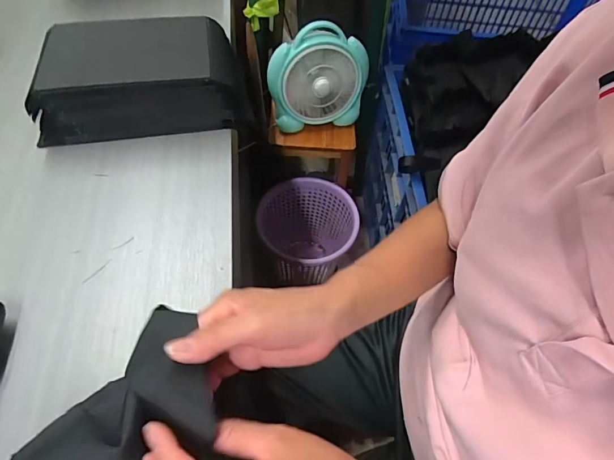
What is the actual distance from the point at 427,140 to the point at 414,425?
58.9 centimetres

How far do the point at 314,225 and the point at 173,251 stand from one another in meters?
0.77

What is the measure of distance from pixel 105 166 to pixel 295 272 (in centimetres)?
76.1

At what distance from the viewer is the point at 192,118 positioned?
0.58 meters

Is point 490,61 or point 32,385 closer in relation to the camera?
point 32,385

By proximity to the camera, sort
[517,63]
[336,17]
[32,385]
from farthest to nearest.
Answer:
1. [336,17]
2. [517,63]
3. [32,385]

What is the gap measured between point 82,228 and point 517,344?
48.3cm

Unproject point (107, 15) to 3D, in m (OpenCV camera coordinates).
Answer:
(-0.413, -0.446, 0.841)

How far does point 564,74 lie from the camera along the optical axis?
0.24 metres

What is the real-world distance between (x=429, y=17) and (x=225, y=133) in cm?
150.5

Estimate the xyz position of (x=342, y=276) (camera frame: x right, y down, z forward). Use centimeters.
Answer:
(3.1, 4.0, 34.4)

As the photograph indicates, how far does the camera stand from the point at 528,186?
0.26m

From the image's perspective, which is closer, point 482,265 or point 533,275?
point 533,275

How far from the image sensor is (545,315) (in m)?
0.24

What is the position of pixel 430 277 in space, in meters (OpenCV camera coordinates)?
(0.120, 0.047, 0.394)

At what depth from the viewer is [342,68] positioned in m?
0.94

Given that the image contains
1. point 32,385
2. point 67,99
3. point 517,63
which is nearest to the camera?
point 32,385

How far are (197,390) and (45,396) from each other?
203 millimetres

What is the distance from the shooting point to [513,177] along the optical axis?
0.27 metres

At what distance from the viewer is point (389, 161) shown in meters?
1.12

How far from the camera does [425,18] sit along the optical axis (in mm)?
1725

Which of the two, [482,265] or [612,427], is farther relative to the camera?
[482,265]

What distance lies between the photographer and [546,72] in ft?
0.82
